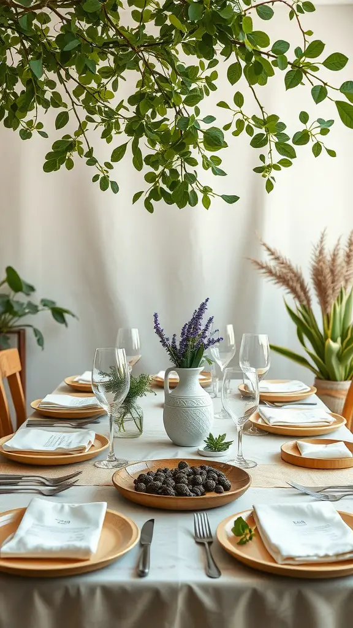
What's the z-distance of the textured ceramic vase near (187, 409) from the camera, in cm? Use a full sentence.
The camera sees the textured ceramic vase near (187, 409) at a depth of 203.3cm.

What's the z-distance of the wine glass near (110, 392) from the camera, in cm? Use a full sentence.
The camera sees the wine glass near (110, 392) at a depth of 184.7cm.

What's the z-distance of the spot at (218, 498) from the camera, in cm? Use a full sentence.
The camera sees the spot at (218, 498) at a depth of 162.6cm.

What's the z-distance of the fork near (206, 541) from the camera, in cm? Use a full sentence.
The camera sees the fork near (206, 541) at a depth of 150.0cm.

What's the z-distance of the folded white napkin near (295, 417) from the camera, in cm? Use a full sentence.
The camera sees the folded white napkin near (295, 417) at a depth of 225.2cm.

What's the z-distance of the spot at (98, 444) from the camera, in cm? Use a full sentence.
The camera sees the spot at (98, 444) at a depth of 200.9cm.

